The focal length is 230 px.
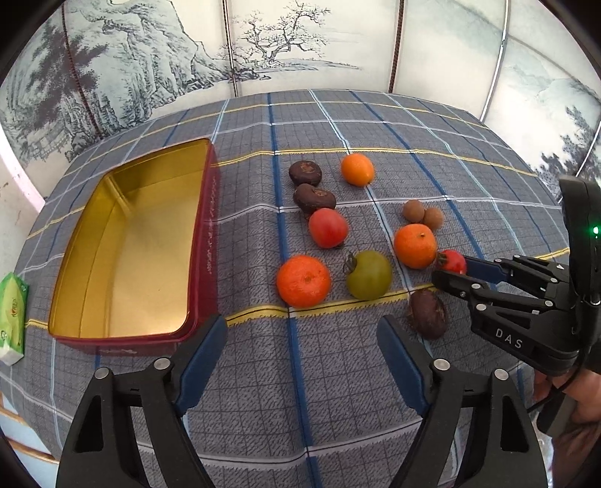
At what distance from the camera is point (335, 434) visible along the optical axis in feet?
0.40

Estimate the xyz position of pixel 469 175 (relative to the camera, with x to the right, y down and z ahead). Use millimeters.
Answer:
(273, -129, 287)

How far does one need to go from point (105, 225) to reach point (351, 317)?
0.32m

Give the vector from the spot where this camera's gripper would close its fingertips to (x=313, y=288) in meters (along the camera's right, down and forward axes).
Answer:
(0.008, -0.011, 0.027)

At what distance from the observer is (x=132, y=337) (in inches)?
4.46

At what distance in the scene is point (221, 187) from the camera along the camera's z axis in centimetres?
26.2

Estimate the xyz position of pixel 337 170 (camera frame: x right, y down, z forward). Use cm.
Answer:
(4.5, -10.5, 27.4)

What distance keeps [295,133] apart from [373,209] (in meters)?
0.19

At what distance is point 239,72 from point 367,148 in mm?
506

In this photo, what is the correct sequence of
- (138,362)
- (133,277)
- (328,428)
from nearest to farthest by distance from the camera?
(328,428), (138,362), (133,277)

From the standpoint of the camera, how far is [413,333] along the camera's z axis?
16.3 centimetres

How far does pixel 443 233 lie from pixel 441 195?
2.63 inches

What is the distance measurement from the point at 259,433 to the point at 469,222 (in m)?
0.30

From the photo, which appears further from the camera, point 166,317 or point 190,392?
point 166,317

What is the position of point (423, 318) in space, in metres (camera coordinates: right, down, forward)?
(0.085, 0.044, 0.140)

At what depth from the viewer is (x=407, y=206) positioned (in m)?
0.22

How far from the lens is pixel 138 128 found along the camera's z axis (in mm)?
429

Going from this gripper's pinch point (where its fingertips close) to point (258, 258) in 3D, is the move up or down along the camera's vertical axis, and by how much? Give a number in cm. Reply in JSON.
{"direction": "up", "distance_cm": 3.1}

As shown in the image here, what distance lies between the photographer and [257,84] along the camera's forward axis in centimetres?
54.2

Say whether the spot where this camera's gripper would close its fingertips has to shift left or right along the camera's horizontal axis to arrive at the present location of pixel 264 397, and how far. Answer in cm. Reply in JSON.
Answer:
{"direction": "left", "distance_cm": 2.3}

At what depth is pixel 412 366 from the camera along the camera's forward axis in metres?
0.07

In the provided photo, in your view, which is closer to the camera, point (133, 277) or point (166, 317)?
point (166, 317)

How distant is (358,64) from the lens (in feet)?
1.66

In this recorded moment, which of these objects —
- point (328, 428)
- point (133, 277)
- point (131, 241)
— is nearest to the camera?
point (328, 428)

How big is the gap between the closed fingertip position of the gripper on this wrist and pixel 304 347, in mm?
45

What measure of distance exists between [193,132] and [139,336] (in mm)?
388
